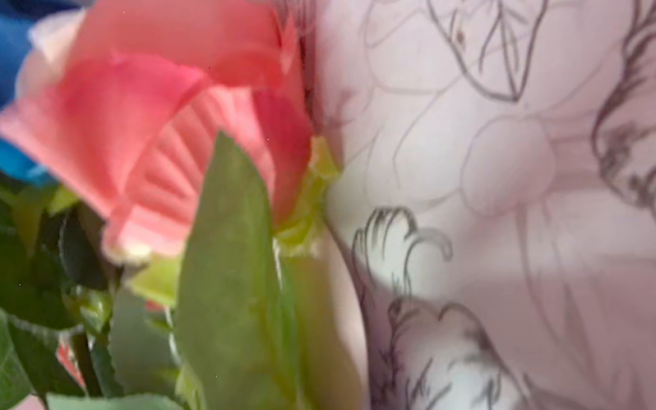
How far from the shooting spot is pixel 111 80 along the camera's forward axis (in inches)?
4.25

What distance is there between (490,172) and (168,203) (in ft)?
0.202

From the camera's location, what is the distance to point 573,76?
7.5 cm

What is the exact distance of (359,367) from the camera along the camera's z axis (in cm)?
12.1

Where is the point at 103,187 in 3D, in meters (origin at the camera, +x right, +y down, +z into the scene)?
(-0.041, -0.004, 0.114)

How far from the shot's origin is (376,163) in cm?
12.1

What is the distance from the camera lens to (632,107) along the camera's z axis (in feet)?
0.223

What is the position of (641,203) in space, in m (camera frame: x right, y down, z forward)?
(0.042, 0.000, 0.069)

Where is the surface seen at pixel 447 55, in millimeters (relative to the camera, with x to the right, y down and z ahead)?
(22, -26, 98)

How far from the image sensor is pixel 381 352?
127 mm

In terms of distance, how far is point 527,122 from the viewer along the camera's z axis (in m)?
0.083

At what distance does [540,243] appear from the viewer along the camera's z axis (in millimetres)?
84

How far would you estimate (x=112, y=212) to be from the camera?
0.116m

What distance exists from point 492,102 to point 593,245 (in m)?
0.028

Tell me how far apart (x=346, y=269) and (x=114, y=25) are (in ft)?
0.218

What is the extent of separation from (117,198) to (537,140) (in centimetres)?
7.9

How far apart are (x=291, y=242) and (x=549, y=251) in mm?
63
